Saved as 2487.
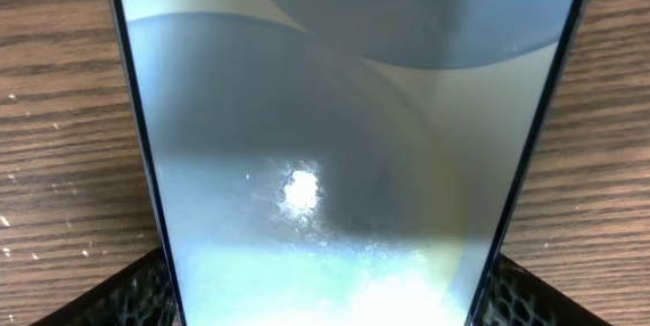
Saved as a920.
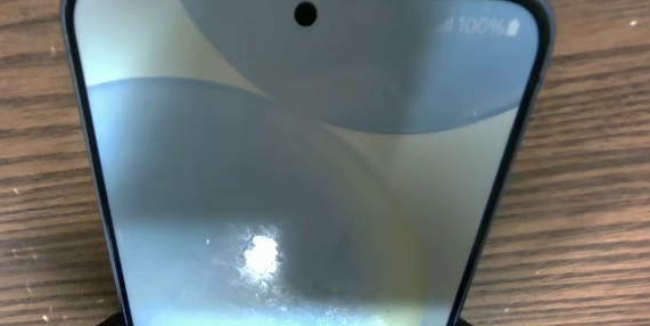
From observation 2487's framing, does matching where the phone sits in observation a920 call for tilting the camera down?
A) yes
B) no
B) no

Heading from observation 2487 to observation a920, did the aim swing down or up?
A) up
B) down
A) up

